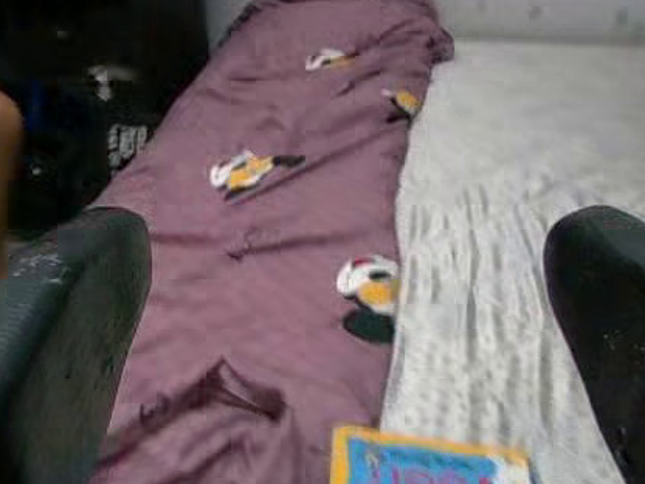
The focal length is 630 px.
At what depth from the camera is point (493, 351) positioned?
0.613 meters

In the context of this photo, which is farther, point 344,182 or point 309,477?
point 344,182

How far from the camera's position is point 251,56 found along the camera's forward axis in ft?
3.919

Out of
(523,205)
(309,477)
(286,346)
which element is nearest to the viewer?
(309,477)

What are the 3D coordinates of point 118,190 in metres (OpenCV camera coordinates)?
(-0.287, -0.073, 0.876)

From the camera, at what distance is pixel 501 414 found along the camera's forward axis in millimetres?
553

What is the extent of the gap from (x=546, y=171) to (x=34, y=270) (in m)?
0.901

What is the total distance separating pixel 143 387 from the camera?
0.559 meters

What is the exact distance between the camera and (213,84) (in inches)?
44.39

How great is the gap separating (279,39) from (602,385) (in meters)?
1.235

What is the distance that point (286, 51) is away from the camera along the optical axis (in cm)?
121.5

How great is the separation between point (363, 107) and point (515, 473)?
650mm

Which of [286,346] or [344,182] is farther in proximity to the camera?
[344,182]

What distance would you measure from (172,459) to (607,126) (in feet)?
2.810

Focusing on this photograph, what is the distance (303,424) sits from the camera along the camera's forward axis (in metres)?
0.522

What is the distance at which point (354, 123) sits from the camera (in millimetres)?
981

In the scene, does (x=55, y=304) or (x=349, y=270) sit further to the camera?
(x=349, y=270)

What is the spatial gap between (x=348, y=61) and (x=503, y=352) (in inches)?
29.76

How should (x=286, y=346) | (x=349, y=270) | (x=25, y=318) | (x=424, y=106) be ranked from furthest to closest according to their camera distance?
(x=424, y=106), (x=349, y=270), (x=286, y=346), (x=25, y=318)

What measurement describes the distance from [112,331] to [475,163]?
879 mm

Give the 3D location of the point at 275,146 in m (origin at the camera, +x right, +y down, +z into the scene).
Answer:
(-0.071, -0.141, 0.926)

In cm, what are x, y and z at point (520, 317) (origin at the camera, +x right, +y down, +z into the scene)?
(20.0, 7.6, 65.0)

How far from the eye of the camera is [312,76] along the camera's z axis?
1.143m
